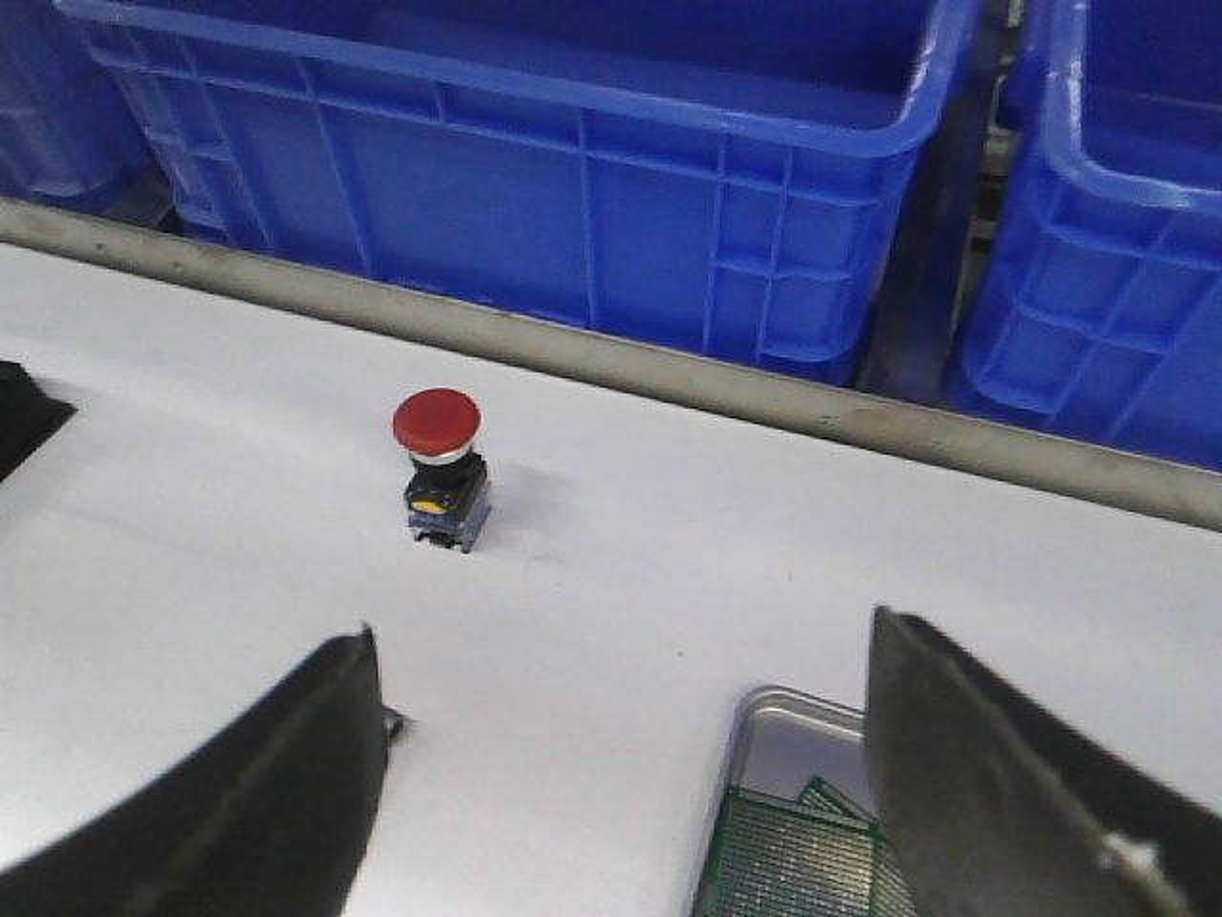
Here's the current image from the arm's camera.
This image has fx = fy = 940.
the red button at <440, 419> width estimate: 4 centimeters
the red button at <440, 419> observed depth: 41 centimeters
